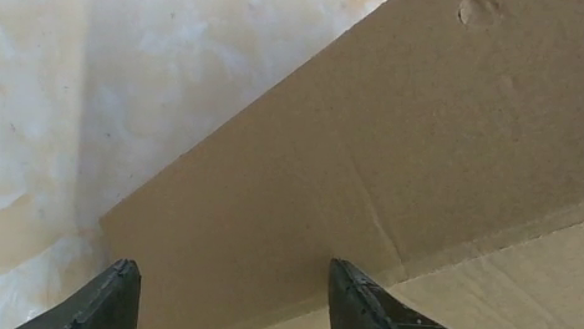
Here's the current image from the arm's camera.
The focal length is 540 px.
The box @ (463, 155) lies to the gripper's right.
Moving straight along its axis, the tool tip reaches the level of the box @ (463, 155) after 0.012 metres.
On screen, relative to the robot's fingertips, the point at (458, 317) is lower.
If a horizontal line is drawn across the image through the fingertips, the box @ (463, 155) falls above it.
